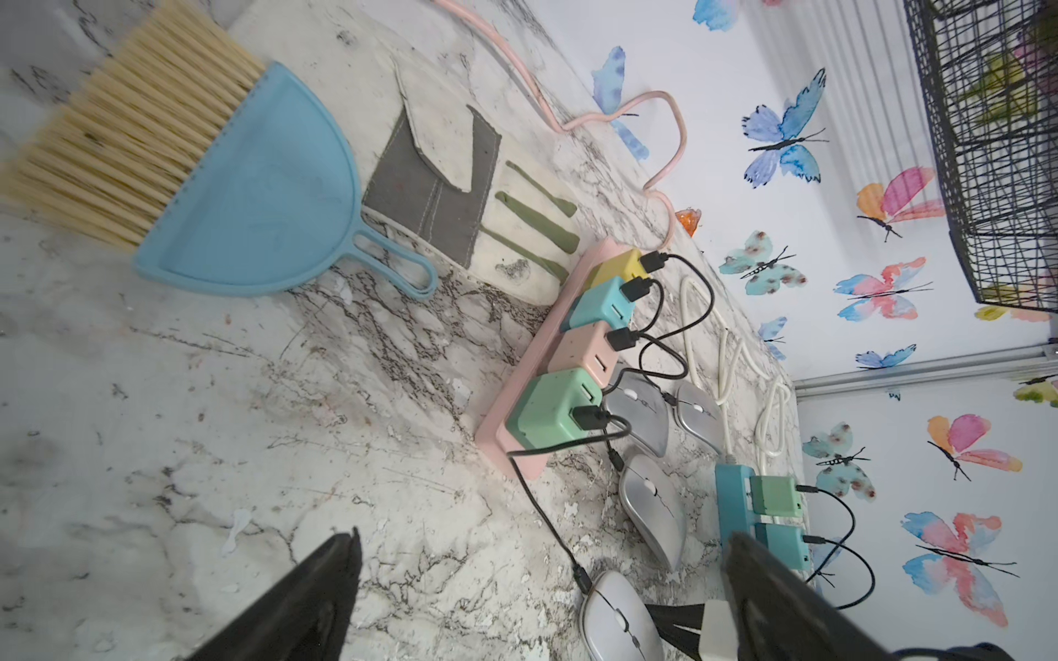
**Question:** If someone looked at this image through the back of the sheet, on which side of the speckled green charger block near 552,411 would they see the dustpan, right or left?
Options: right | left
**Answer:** right

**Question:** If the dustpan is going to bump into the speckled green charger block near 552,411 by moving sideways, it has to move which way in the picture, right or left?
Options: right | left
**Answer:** right

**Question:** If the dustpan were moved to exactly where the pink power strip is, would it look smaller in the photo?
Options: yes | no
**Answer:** yes

